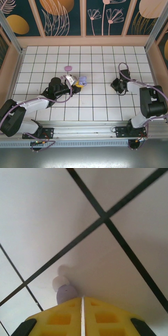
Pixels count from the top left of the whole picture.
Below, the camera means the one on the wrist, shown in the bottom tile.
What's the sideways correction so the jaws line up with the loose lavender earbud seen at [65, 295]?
12mm left
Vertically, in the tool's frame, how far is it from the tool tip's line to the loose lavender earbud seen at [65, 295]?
5mm up
